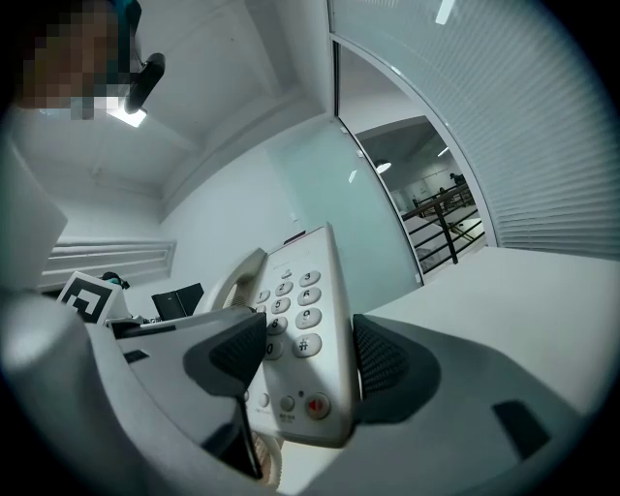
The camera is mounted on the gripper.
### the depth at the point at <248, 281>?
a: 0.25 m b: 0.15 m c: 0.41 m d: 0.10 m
b

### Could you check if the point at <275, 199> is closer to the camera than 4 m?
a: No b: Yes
b

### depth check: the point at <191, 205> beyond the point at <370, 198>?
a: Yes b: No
a

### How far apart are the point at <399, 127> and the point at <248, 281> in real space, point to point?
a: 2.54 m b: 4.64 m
a

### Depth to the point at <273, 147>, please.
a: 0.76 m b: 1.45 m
b

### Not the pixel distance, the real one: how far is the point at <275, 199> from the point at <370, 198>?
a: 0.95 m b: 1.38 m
a

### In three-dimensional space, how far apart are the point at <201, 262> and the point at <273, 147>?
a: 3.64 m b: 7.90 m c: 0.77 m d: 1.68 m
d

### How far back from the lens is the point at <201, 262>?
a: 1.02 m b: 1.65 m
b

